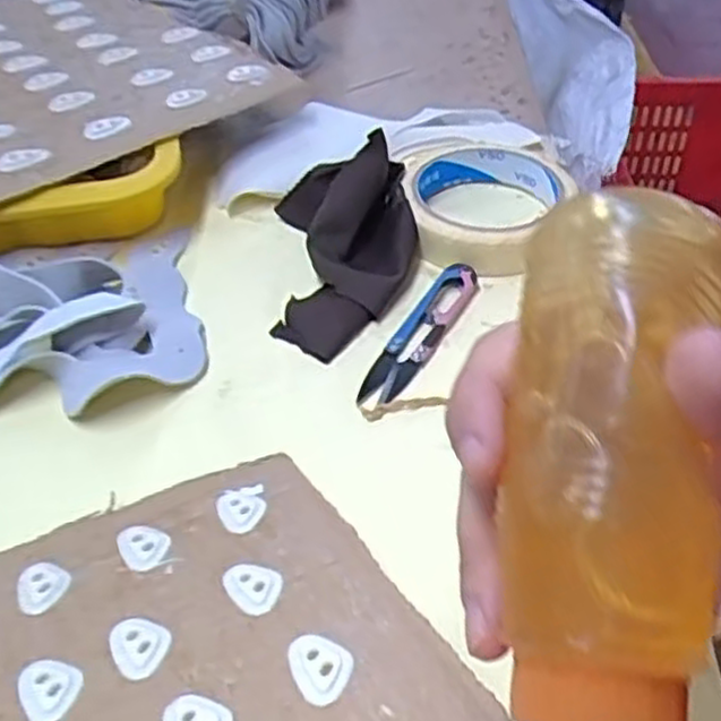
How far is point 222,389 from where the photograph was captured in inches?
15.16

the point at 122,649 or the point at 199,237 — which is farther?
the point at 199,237

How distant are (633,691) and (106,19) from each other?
0.551m

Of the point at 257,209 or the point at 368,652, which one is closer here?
the point at 368,652

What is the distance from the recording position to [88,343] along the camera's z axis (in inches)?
15.20

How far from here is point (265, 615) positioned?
0.272 m

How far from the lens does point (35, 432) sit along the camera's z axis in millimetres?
374

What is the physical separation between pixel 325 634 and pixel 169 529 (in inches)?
3.41

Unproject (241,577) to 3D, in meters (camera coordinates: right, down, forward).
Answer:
(-0.039, 0.072, 0.287)

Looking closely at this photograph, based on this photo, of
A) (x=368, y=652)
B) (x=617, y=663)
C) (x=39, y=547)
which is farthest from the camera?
(x=39, y=547)

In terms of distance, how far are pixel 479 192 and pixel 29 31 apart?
311 mm

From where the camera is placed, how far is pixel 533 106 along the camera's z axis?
56.4 cm

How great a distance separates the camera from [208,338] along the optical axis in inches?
15.81

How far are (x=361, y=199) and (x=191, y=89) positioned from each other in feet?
0.426

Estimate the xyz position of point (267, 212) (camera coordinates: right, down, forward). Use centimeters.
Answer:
(-5.1, -8.3, 47.5)

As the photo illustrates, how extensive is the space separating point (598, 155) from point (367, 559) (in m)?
0.635

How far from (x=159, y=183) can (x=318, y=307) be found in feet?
0.340

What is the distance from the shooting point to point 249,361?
39.6 cm

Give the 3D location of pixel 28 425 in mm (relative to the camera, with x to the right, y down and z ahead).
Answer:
(-141, 27, 375)

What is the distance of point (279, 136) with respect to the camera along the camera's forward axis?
1.682 feet

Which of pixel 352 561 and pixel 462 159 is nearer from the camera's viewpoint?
pixel 352 561

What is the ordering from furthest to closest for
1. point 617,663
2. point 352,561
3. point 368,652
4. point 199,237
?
point 199,237 > point 352,561 > point 368,652 > point 617,663

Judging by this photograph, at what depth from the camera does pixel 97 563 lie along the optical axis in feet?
1.012
